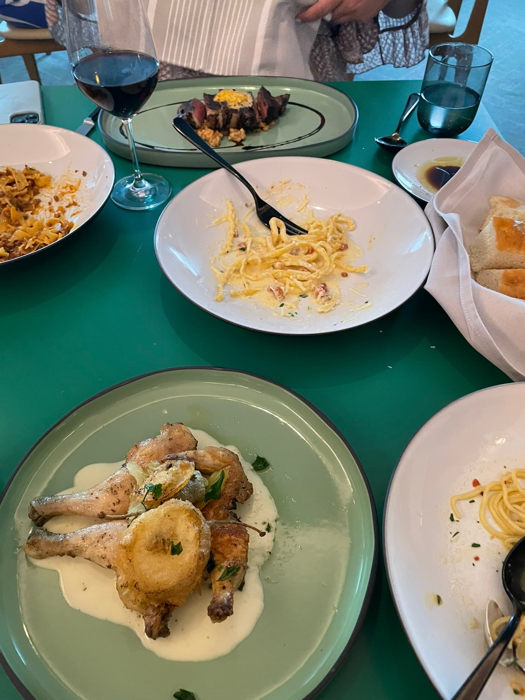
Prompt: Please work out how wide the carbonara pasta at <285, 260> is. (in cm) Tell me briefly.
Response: About 14.3 cm.

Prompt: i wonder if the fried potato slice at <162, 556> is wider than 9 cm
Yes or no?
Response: no

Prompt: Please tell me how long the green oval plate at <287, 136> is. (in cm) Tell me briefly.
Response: Maybe 30.7 cm.

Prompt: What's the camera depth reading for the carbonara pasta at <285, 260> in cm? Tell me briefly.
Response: Roughly 55.5 cm.

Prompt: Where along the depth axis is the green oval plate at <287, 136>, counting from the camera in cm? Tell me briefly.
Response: 70.2 cm or so.

